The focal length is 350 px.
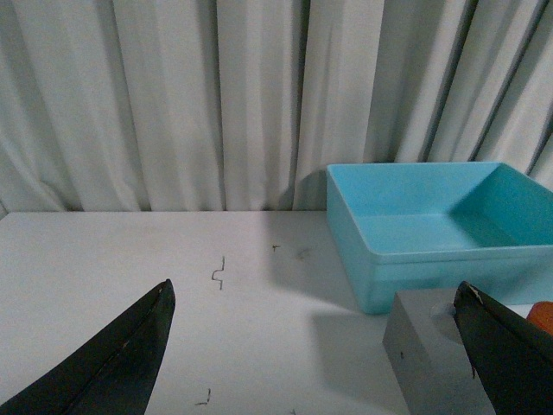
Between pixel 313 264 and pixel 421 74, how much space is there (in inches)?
12.59

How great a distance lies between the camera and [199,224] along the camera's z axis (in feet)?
1.951

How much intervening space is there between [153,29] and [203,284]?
34.6 cm

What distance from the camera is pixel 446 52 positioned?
483 millimetres

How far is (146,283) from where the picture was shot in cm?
47.6

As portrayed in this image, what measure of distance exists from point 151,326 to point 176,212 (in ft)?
1.853

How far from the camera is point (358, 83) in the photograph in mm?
492

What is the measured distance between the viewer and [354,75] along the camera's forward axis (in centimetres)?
48.4

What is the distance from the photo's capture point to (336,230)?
0.522 m

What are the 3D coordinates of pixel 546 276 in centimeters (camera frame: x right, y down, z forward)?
(32.3, 7.6, 40.9)

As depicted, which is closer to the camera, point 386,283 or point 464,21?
point 386,283

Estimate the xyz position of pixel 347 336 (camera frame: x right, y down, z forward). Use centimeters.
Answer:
(8.3, 14.4, 40.1)

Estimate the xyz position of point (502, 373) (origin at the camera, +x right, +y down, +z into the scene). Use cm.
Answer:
(5.4, 3.8, 8.1)

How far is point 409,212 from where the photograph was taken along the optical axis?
62.0cm

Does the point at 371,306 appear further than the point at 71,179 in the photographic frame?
No

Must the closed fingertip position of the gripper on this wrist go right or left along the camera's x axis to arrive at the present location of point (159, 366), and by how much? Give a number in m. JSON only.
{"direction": "left", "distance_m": 0.040}

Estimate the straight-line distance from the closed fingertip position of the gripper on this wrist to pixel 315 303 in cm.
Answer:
35.8

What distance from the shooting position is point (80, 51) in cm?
46.4

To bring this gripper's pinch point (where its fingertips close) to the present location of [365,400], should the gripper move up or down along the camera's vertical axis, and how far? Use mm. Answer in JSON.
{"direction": "down", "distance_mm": 163}

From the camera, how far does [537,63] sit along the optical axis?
1.579 ft

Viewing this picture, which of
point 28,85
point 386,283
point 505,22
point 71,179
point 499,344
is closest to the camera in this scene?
point 499,344

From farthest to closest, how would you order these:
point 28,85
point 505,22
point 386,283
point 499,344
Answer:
point 28,85
point 505,22
point 386,283
point 499,344

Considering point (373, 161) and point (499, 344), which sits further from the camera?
point (373, 161)

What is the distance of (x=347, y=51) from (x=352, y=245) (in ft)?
0.854

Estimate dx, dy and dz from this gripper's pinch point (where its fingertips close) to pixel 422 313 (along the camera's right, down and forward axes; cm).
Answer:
(12.9, 7.3, 22.1)

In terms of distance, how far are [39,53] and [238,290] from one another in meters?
0.419

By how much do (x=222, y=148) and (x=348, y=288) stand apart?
0.962ft
